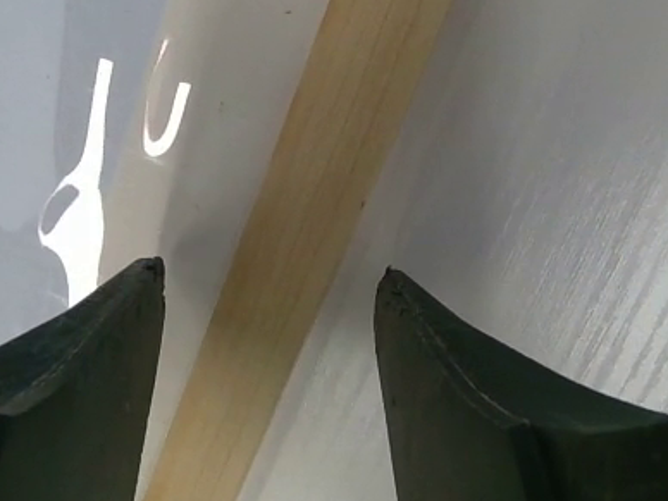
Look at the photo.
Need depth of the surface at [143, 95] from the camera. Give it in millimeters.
Approximately 144 millimeters.
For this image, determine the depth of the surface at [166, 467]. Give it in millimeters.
The depth is 173 millimeters.
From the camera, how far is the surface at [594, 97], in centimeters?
About 12.8 centimeters from the camera.
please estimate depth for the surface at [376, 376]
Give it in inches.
It's about 6.1 inches away.
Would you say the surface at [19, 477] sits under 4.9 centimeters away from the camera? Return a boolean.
False
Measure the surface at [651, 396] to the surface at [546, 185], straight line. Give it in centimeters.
roughly 4.9 centimeters
